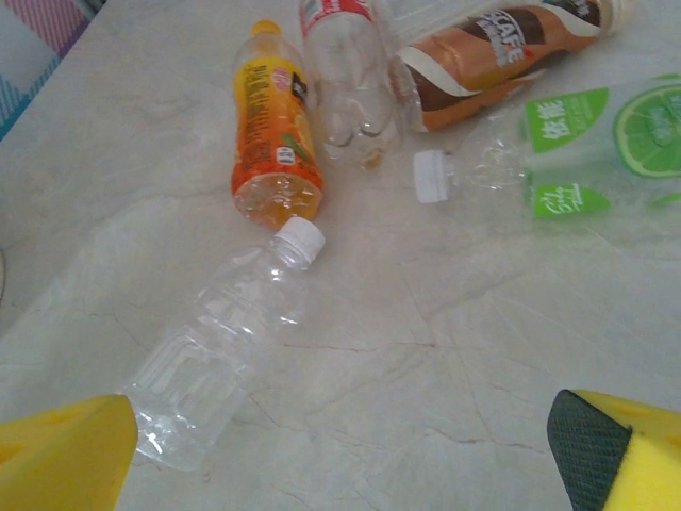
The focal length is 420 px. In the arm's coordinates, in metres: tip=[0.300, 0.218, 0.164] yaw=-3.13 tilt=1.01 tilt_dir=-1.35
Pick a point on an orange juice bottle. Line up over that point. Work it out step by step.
Orange juice bottle: at (278, 185)
Going straight down, the gripper lands at: (435, 459)
Gap right in the image ≈ -0.076 m
Gap up in the image ≈ 0.163 m
Image right, in the arm's axes = (cos(yaw), sin(yaw)) = (cos(-3.13), sin(-3.13)) = (-1.000, -0.012)
Image up, in the arm's axes = (-sin(yaw), cos(yaw)) = (0.012, -1.000)
Move = gap right * image right + gap up * image up = -0.076 * (-1.000, -0.012) + 0.163 * (0.012, -1.000) = (0.078, -0.162) m
New position = tip + move = (0.300, 0.218) + (0.078, -0.162) = (0.378, 0.056) m
Distance to move = sqrt(0.078^2 + (-0.162)^2) = 0.180 m
Lined up to begin with (within 0.02 m)? 0.180 >= 0.02, so no
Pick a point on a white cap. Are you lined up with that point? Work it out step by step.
White cap: at (299, 231)
Going straight down, the gripper lands at: (435, 459)
Gap right in the image ≈ -0.067 m
Gap up in the image ≈ 0.136 m
Image right, in the arm's axes = (cos(yaw), sin(yaw)) = (cos(-3.13), sin(-3.13)) = (-1.000, -0.012)
Image up, in the arm's axes = (-sin(yaw), cos(yaw)) = (0.012, -1.000)
Move = gap right * image right + gap up * image up = -0.067 * (-1.000, -0.012) + 0.136 * (0.012, -1.000) = (0.069, -0.135) m
New position = tip + move = (0.300, 0.218) + (0.069, -0.135) = (0.369, 0.083) m
Distance to move = sqrt(0.069^2 + (-0.135)^2) = 0.152 m
Lined up (within 0.02 m)? 0.152 >= 0.02, so no
